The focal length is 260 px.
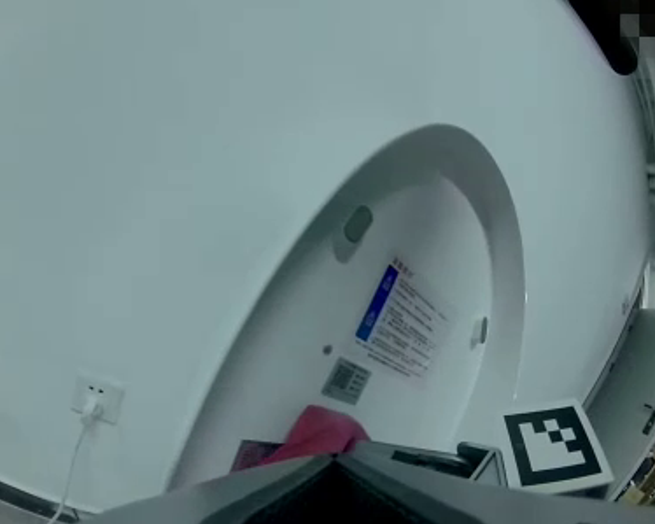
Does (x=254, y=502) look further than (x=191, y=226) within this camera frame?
No

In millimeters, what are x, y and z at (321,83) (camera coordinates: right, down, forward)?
(-9, -268, 378)

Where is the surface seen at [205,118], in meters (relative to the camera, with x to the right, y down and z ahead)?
(-0.158, -0.198, 0.331)

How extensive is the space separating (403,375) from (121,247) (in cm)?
40.1

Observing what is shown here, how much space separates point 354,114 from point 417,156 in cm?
18.2

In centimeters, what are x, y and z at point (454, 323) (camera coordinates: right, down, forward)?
(16.9, 7.5, 32.3)

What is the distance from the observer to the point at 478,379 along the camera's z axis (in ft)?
1.16

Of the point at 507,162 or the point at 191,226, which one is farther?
the point at 507,162

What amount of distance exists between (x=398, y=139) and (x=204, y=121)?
0.881ft

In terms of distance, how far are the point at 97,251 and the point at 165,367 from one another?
0.643 feet

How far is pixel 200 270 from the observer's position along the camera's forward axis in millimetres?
355

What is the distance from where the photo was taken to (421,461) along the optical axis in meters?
0.14

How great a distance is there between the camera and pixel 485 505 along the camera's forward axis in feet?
0.15

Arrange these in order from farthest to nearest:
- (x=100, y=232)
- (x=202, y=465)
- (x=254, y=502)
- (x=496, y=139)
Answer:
(x=496, y=139), (x=100, y=232), (x=202, y=465), (x=254, y=502)

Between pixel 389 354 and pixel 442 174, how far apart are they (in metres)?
0.22

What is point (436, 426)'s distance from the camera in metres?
0.32

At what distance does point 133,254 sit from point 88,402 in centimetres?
25.0

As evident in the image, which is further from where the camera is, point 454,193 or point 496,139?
point 496,139

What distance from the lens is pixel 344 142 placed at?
15.90 inches

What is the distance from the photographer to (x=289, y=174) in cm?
38.3

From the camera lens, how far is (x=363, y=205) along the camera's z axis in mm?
231

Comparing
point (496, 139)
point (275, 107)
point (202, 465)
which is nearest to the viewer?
point (202, 465)

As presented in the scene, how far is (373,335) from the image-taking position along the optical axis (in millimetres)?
254
